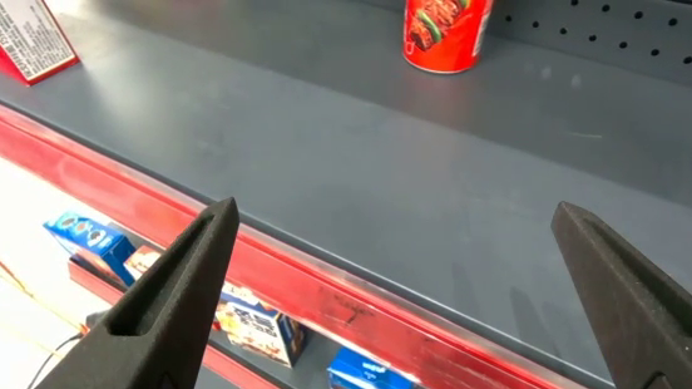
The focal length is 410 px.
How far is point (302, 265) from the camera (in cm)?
23.9
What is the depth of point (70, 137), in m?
0.30
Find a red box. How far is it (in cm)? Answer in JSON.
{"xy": [18, 42], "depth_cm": 31.7}
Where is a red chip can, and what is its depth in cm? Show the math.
Pixel: (444, 23)
Endpoints: (404, 37), (482, 37)
Span in pixels = 482 - 404 = 78 px
True span ~ 6.6 cm
Distance = focal length * true span / span in pixels = 410 * 6.6 / 78 = 34.7 cm
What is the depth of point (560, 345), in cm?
21.2
